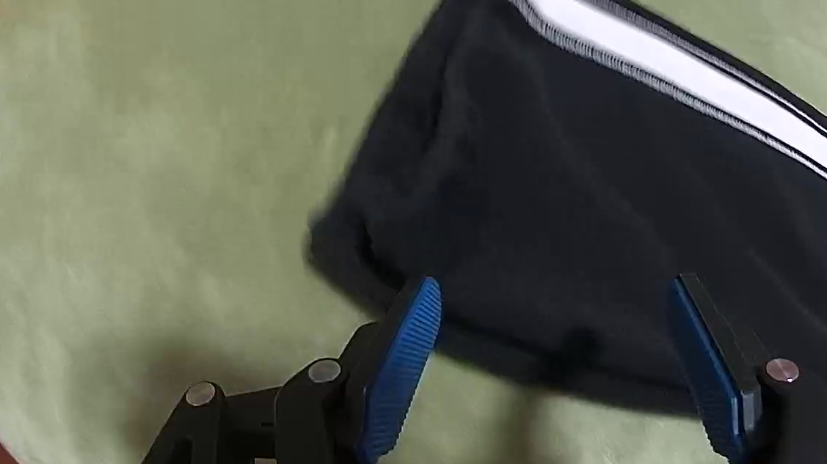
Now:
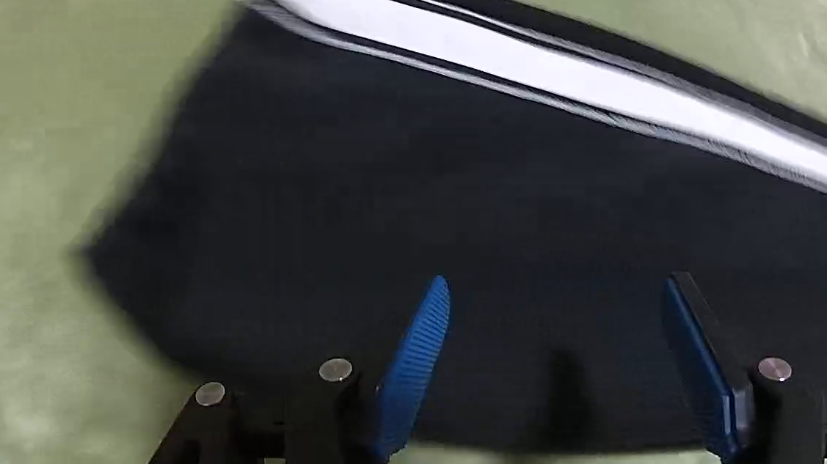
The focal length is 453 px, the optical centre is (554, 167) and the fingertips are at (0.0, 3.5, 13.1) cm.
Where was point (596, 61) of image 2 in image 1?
[752, 88]
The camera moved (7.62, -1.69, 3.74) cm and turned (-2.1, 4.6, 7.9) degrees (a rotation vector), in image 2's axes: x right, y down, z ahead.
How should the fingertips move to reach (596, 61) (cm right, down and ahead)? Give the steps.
Same point in image 1: (752, 88)
Lens distortion: too large to triangulate
Depth ≈ 26.3 cm
Right of the camera = (x - centre x) * depth / focal length = (596 - 554) * 26.3 / 453 = 2.4 cm
Down from the camera = (y - centre y) * depth / focal length = (61 - 167) * 26.3 / 453 = -6.2 cm
Offset = (right, down, depth) - fingertips = (2.4, -6.2, 26.3) - (0.0, 3.5, 13.1) = (2.4, -9.7, 13.2) cm
Is that point where the fingertips would close? no
